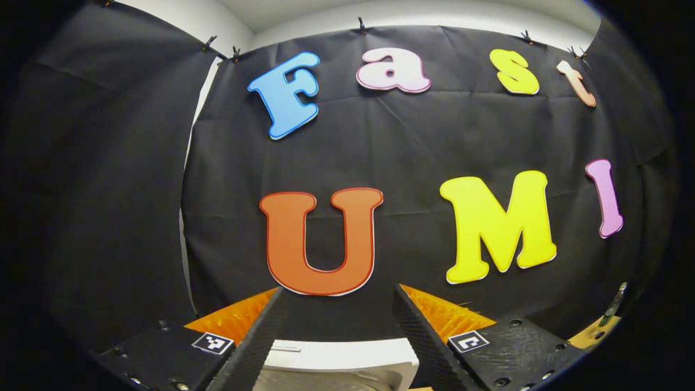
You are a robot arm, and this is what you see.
From the viewpoint of this photo, the spot at 454,137 is 50.2 centimetres away.
The spot at 342,175 lies at roughly 52.6 centimetres from the camera.
The depth at the spot at 165,233 is 44.4 centimetres.
